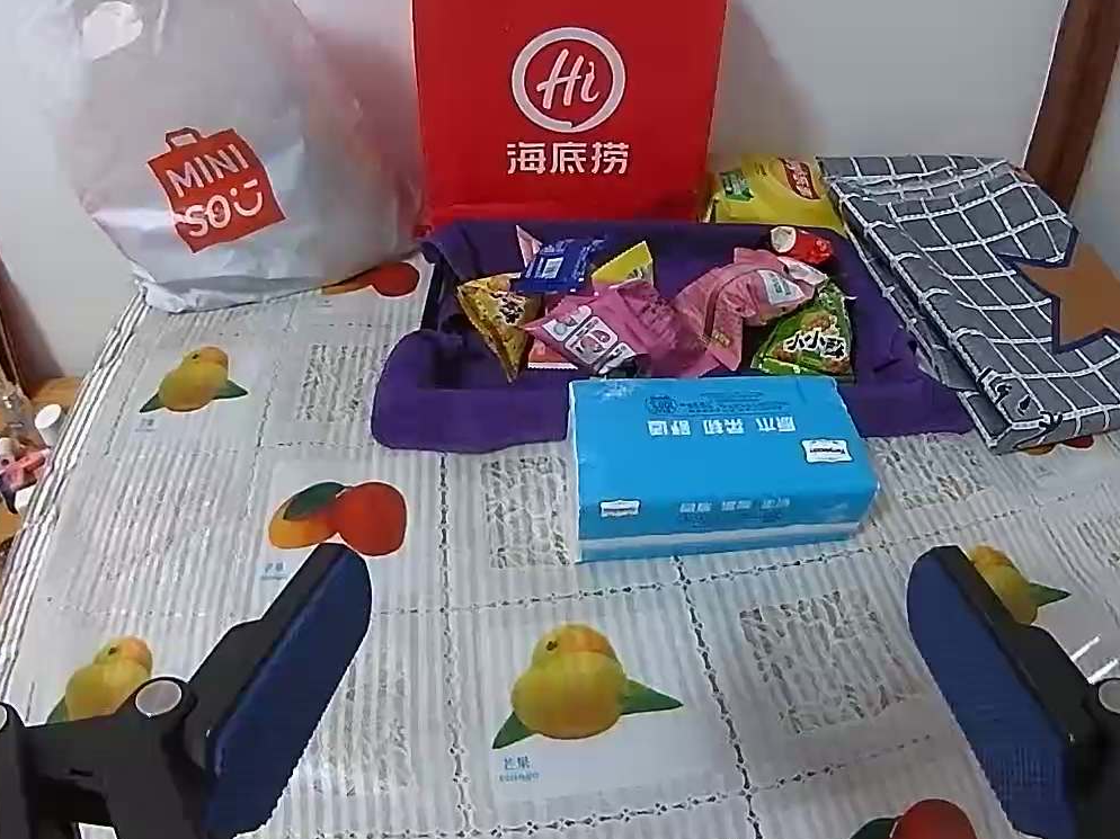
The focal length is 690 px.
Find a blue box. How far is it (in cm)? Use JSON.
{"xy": [722, 463], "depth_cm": 33.8}
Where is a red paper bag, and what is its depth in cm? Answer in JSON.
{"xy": [567, 42], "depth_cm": 46.3}
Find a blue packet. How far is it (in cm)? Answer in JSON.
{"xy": [560, 265], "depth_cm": 44.7}
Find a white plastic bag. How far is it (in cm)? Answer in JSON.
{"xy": [210, 137], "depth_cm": 39.5}
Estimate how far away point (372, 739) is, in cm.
26.4
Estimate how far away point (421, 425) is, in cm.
39.5
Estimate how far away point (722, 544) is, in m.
0.358
